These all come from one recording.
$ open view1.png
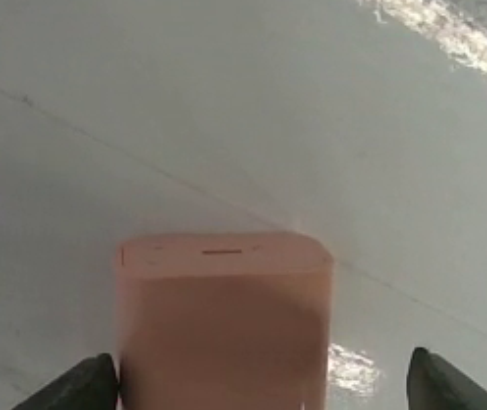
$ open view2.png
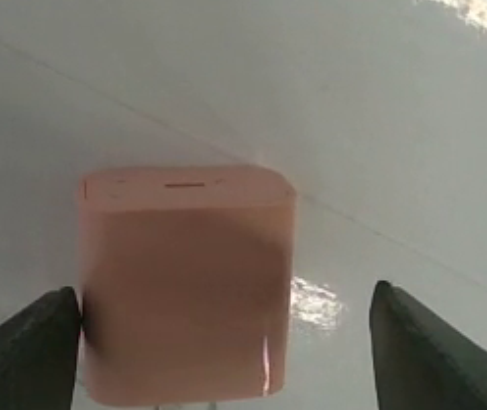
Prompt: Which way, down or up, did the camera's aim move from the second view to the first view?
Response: Up

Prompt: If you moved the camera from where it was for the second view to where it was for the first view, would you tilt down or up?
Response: Up

